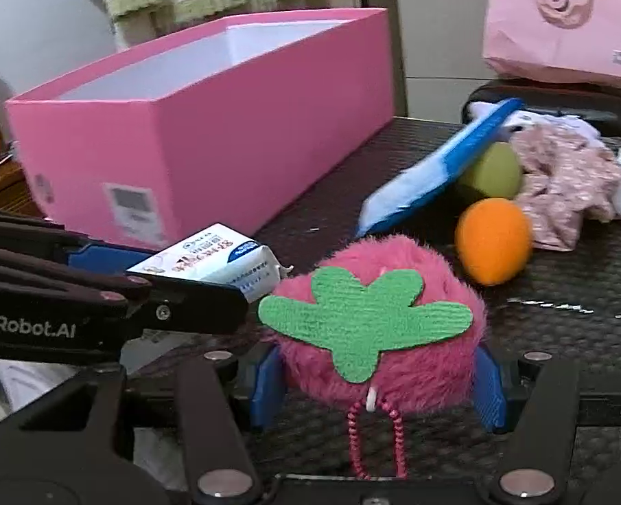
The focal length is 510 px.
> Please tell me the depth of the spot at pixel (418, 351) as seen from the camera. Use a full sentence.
The camera's distance to the spot at pixel (418, 351) comes out to 12 cm.
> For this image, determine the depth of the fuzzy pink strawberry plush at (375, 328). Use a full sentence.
Judging by eye, the fuzzy pink strawberry plush at (375, 328) is 12 cm from the camera.
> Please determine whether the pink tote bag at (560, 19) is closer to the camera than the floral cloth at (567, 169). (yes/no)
no
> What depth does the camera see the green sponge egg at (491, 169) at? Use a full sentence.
The photo places the green sponge egg at (491, 169) at a depth of 29 cm.
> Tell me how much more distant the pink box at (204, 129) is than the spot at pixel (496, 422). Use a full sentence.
The camera's distance to the pink box at (204, 129) is greater than its distance to the spot at pixel (496, 422) by 18 cm.
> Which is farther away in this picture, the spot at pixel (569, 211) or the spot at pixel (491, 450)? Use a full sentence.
Of the spot at pixel (569, 211) and the spot at pixel (491, 450), the one sitting further away is the spot at pixel (569, 211).
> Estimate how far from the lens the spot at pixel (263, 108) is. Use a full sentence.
The spot at pixel (263, 108) sits 32 cm from the camera.
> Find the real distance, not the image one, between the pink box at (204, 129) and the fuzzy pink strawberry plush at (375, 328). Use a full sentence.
Measured in 3D, the distance from the pink box at (204, 129) to the fuzzy pink strawberry plush at (375, 328) is 20 cm.
